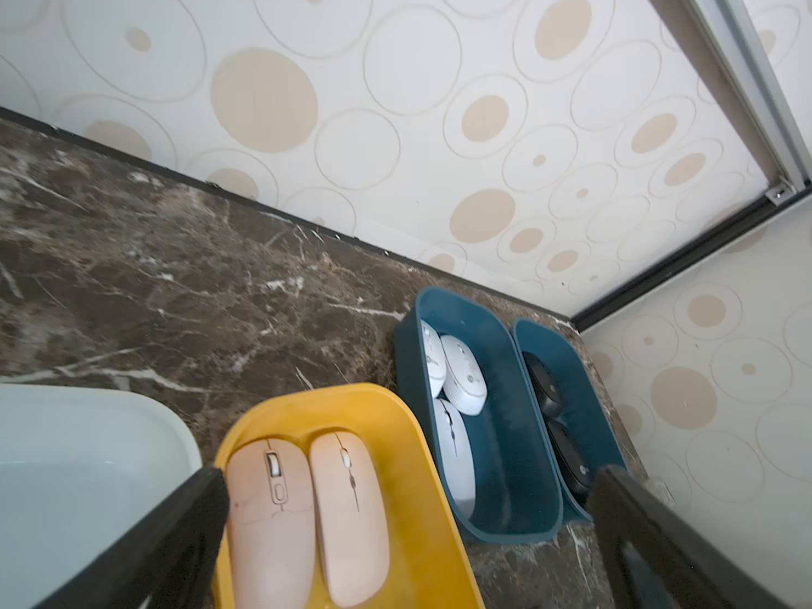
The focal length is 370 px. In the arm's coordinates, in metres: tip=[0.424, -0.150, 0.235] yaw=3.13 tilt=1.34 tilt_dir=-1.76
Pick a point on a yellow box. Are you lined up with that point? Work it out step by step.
Yellow box: at (431, 580)
Spot straight below the gripper: (188, 606)
Gap right in the picture: about 0.163 m
Gap up in the picture: about 0.023 m
Picture right, in the arm's axes = (cos(yaw), sin(yaw)) = (cos(3.13), sin(3.13)) = (-1.000, 0.012)
Picture up, in the arm's axes = (-sin(yaw), cos(yaw)) = (-0.012, -1.000)
Move = gap right * picture right + gap up * picture up = 0.163 * (-1.000, 0.012) + 0.023 * (-0.012, -1.000) = (-0.163, -0.021) m
New position = tip + move = (0.424, -0.150) + (-0.163, -0.021) = (0.261, -0.171) m
Length of the move = sqrt((-0.163)^2 + (-0.021)^2) = 0.164 m
Lined up (within 0.02 m)? 0.164 >= 0.02, so no
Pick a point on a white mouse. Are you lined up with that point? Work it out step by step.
White mouse: at (457, 456)
Spot straight below the gripper: (188, 606)
Gap right in the picture: about 0.201 m
Gap up in the picture: about 0.119 m
Picture right, in the arm's axes = (cos(yaw), sin(yaw)) = (cos(3.13), sin(3.13)) = (-1.000, 0.012)
Picture up, in the arm's axes = (-sin(yaw), cos(yaw)) = (-0.012, -1.000)
Move = gap right * picture right + gap up * picture up = 0.201 * (-1.000, 0.012) + 0.119 * (-0.012, -1.000) = (-0.202, -0.117) m
New position = tip + move = (0.424, -0.150) + (-0.202, -0.117) = (0.222, -0.267) m
Length of the move = sqrt((-0.202)^2 + (-0.117)^2) = 0.233 m
Lined up (within 0.02 m)? 0.233 >= 0.02, so no
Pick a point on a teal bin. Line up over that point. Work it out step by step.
Teal bin: at (515, 516)
Spot straight below the gripper: (188, 606)
Gap right in the picture: about 0.288 m
Gap up in the picture: about 0.085 m
Picture right, in the arm's axes = (cos(yaw), sin(yaw)) = (cos(3.13), sin(3.13)) = (-1.000, 0.012)
Picture up, in the arm's axes = (-sin(yaw), cos(yaw)) = (-0.012, -1.000)
Move = gap right * picture right + gap up * picture up = 0.288 * (-1.000, 0.012) + 0.085 * (-0.012, -1.000) = (-0.289, -0.082) m
New position = tip + move = (0.424, -0.150) + (-0.289, -0.082) = (0.135, -0.232) m
Length of the move = sqrt((-0.289)^2 + (-0.082)^2) = 0.300 m
Lined up before moving (within 0.02 m)? 0.300 >= 0.02, so no
